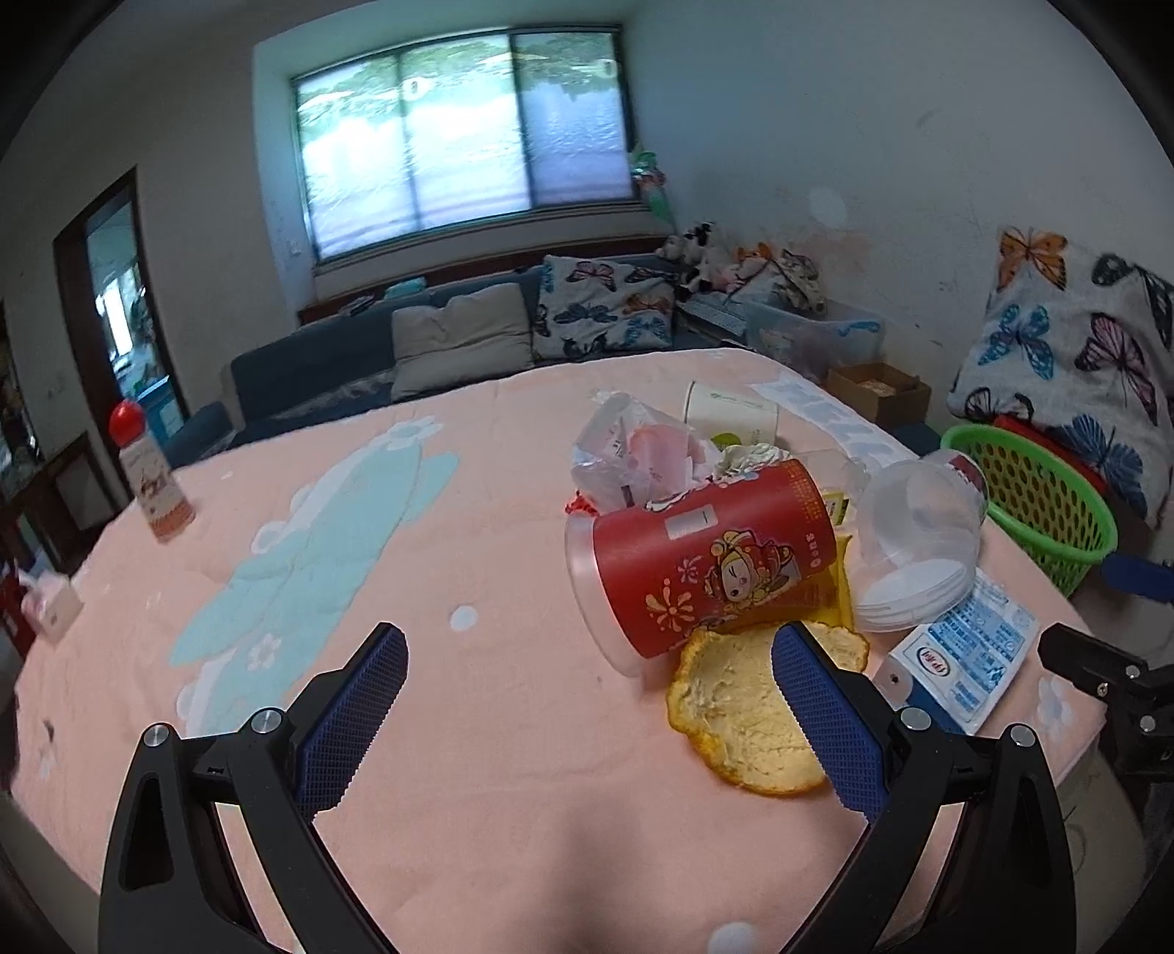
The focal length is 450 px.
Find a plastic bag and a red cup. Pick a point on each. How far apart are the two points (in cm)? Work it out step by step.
Plastic bag: pixel (637, 455), depth: about 29.5 cm
Red cup: pixel (706, 558), depth: about 18.6 cm
Gap in the image plane: about 5.6 cm
Depth gap = 29.5 - 18.6 = 10.9 cm
Straight-line distance = sqrt(gap in the image plane^2 + depth gap^2) = sqrt(5.6^2 + 10.9^2) = 12.3 cm
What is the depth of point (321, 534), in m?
0.385
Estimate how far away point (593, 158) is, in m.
2.217
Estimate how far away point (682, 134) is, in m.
1.729
